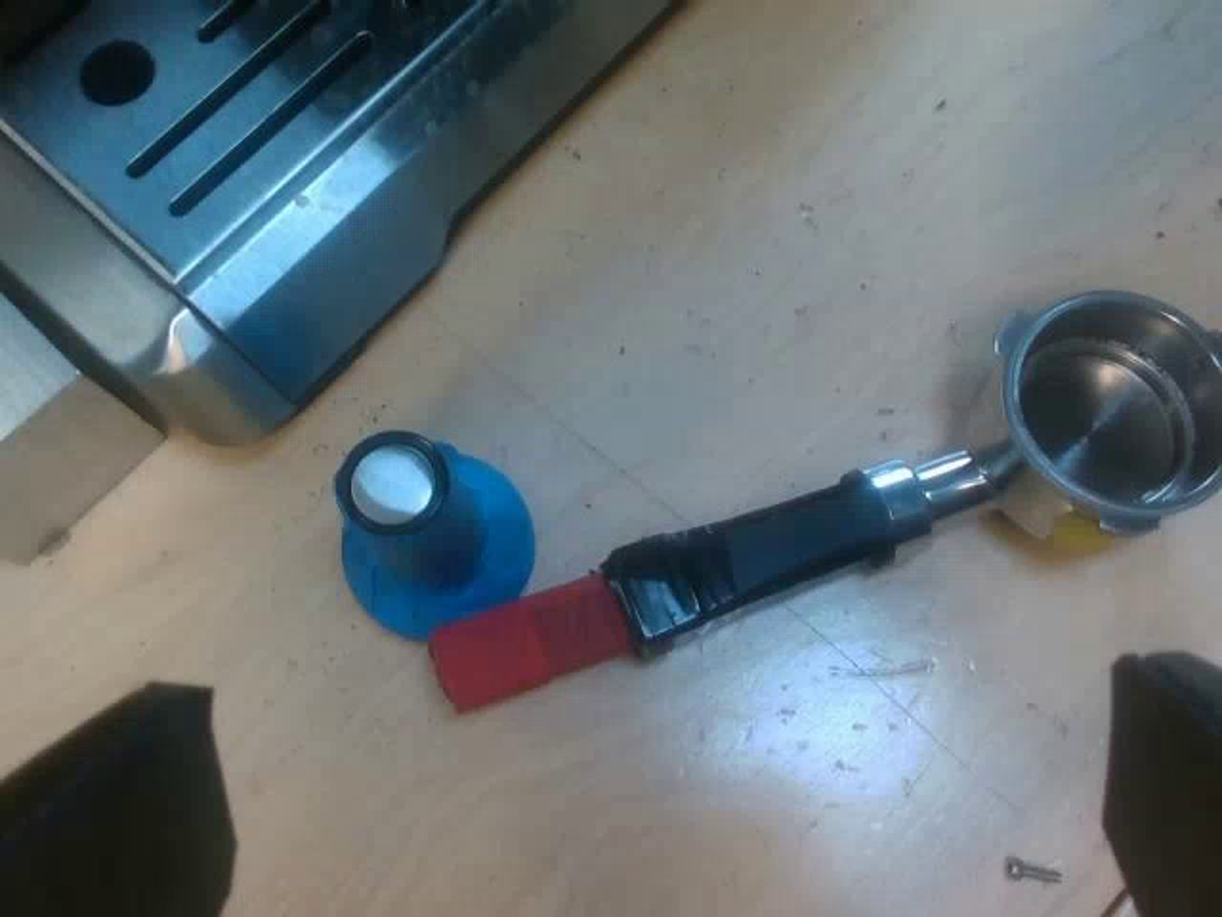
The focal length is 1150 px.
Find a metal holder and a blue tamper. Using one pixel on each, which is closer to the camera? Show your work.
Metal holder: pixel (1112, 407), depth ~ 30.0 cm
Blue tamper: pixel (430, 526), depth ~ 24.8 cm
Compare the depths: 24.8 < 30.0
Closer to the camera: blue tamper
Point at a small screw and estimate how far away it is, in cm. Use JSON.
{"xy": [1032, 870], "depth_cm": 29.0}
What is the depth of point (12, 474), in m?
0.281
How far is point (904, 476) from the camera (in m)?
0.291
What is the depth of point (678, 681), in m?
0.303
